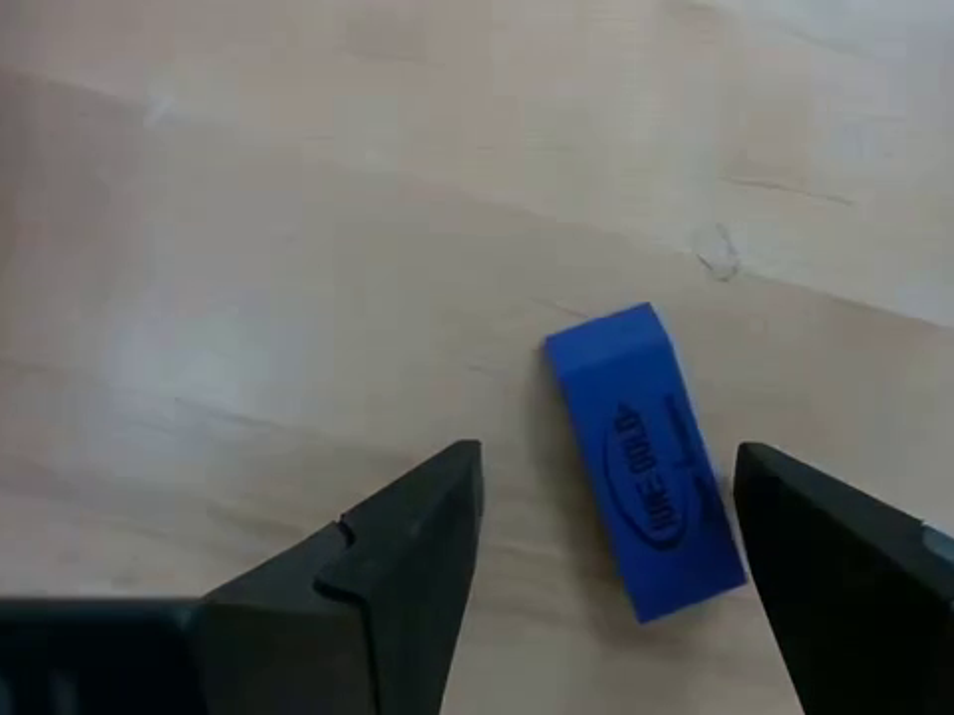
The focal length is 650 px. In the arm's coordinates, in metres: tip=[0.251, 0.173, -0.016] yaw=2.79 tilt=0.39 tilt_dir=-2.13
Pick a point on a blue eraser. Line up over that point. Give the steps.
Blue eraser: pixel (646, 467)
Spot straight below the gripper: (620, 474)
Error right in the image ~ 0.005 m
Error up in the image ~ 0.002 m
Image right, in the arm's axes = (cos(yaw), sin(yaw)) = (cos(2.79), sin(2.79)) = (-0.939, 0.344)
Image up, in the arm's axes = (-sin(yaw), cos(yaw)) = (-0.344, -0.939)
Move = error right * image right + error up * image up = 0.005 * (-0.939, 0.344) + 0.002 * (-0.344, -0.939) = (-0.005, 0.000) m
Goal = tip + move = (0.251, 0.173) + (-0.005, 0.000) = (0.246, 0.173) m
Distance to move = sqrt((-0.005)**2 + 0.000**2) = 0.005 m
Lined up before the move (within 0.02 m)? 0.005 < 0.02, so yes
